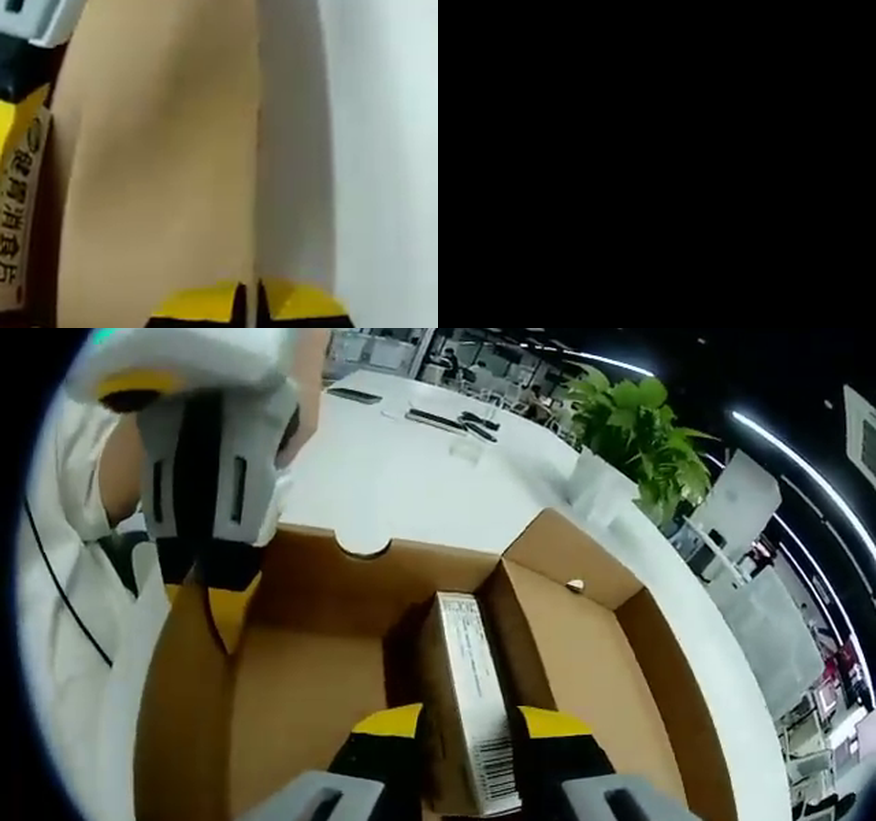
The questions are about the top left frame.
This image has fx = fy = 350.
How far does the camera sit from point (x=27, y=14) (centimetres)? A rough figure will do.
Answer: 8 centimetres or so.
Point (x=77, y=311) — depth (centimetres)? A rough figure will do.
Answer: 16 centimetres, roughly.
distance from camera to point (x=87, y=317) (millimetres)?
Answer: 164 millimetres, roughly.
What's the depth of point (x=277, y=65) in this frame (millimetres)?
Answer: About 191 millimetres from the camera.
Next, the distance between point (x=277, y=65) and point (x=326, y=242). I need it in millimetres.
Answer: roughly 100 millimetres
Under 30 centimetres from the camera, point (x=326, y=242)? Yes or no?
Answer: yes
